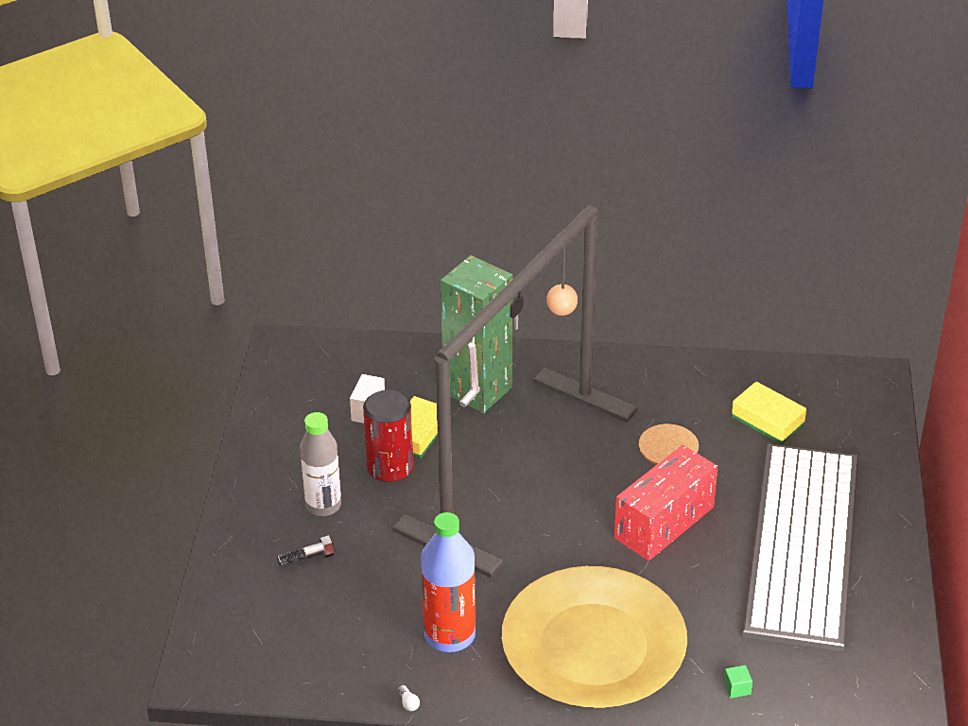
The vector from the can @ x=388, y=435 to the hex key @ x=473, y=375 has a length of 0.22 metres.
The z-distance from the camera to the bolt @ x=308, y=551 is 2.63 metres.
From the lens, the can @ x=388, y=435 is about 2.69 metres away.
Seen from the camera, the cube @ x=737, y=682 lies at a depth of 2.45 metres.
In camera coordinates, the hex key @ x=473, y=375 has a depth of 2.53 metres.
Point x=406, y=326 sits 4.06 metres from the camera.
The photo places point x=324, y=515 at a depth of 2.71 metres.
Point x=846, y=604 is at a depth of 2.56 metres.
